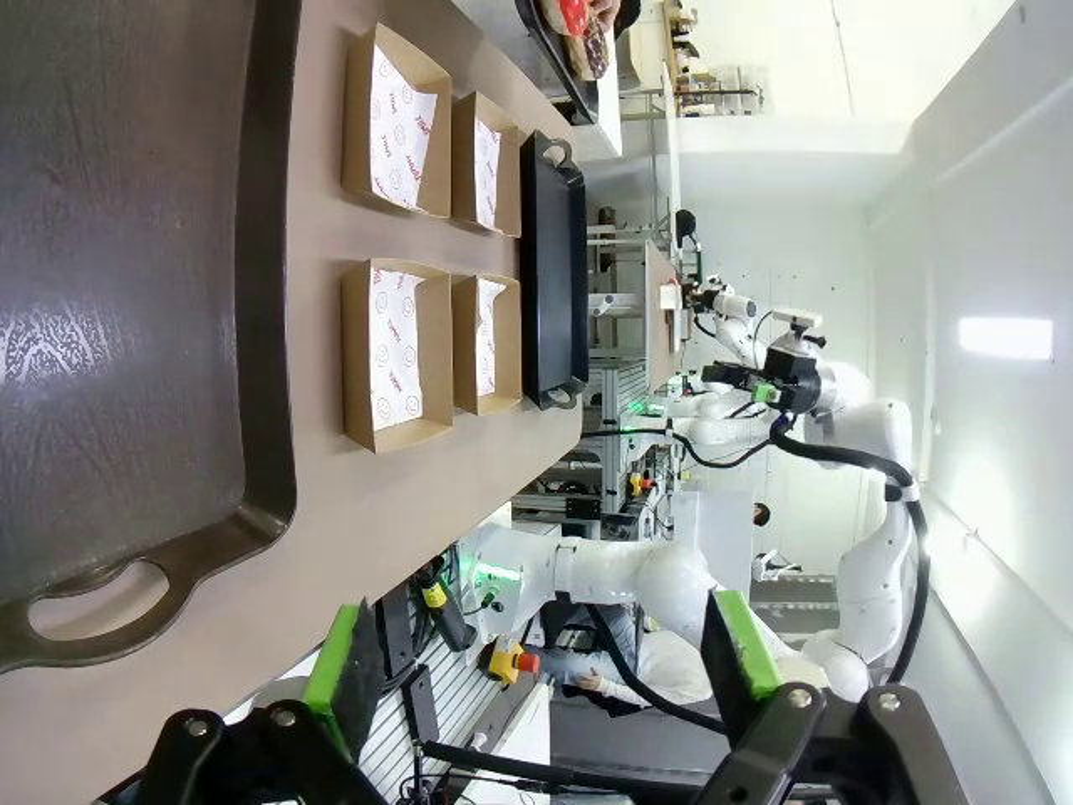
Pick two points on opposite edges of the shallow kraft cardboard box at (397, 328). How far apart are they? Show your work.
Physical size ≈ 15.8 cm
Opposite edges: (397, 260), (397, 448)
Size in the image = 448 − 260 = 188 px
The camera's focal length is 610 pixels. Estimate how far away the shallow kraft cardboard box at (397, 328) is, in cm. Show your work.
Distance from the camera = focal length × physical size ÷ size in the image = 610 × 15.8 ÷ 188 = 51.3 cm
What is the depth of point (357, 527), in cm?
45.7
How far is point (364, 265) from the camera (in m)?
0.433
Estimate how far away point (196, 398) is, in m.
0.298
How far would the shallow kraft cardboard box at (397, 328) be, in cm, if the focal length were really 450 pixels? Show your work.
Distance from the camera = focal length × physical size ÷ size in the image = 450 × 15.8 ÷ 188 = 37.8 cm
